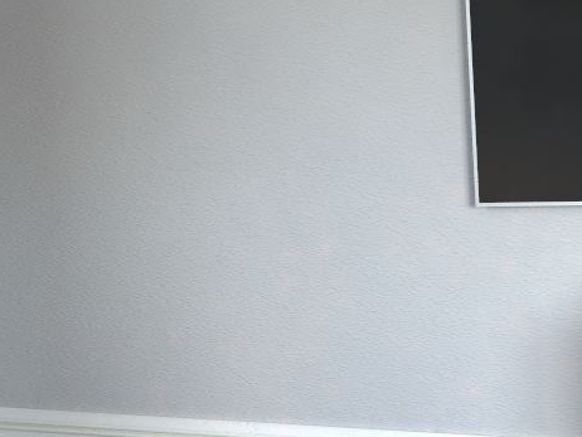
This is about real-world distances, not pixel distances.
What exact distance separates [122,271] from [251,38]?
31.0 inches

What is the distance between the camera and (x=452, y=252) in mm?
3026

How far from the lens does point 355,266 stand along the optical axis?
10.2 feet

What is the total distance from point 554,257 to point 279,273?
733mm

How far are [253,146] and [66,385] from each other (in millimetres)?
954

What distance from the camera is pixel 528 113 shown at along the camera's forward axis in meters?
2.88

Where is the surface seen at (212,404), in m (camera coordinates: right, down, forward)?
(-0.23, 0.54, 3.27)

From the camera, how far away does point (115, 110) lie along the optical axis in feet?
10.6

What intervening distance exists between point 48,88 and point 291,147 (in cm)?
77

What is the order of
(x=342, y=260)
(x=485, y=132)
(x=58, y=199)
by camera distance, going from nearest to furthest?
(x=485, y=132) → (x=342, y=260) → (x=58, y=199)

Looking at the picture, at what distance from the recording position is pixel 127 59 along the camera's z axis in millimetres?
3185

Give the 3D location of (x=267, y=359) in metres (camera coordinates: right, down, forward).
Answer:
(-0.07, 0.40, 3.21)

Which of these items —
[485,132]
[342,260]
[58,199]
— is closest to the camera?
[485,132]

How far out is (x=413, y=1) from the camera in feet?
9.68

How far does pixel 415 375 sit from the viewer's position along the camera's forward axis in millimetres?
3103

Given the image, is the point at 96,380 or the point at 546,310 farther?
the point at 96,380

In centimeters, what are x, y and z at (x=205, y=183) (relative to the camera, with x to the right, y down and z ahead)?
(-24, -10, 318)

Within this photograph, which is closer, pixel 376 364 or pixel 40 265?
pixel 376 364

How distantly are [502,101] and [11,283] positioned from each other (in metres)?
1.56

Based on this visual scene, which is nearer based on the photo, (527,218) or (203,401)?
(527,218)

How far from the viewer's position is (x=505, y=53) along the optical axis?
287cm

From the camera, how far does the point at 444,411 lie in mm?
3097

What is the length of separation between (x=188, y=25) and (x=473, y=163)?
2.85 feet
